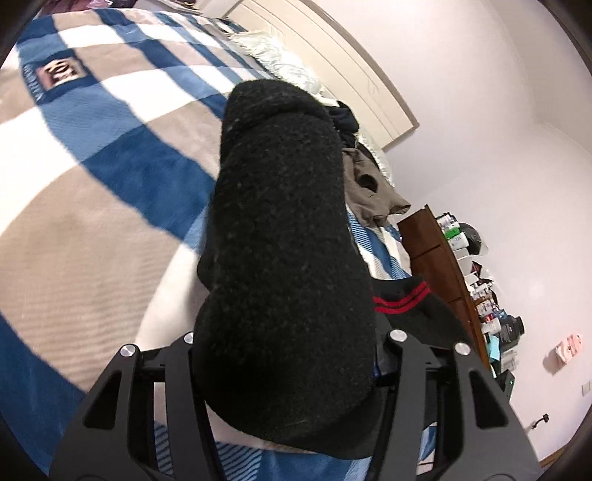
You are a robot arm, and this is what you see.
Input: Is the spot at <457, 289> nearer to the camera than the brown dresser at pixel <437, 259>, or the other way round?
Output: the spot at <457, 289>
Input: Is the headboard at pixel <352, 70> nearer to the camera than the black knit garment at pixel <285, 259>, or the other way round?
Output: the black knit garment
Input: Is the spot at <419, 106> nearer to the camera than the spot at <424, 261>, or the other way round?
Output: the spot at <424, 261>
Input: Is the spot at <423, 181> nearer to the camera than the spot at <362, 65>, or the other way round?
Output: the spot at <362, 65>
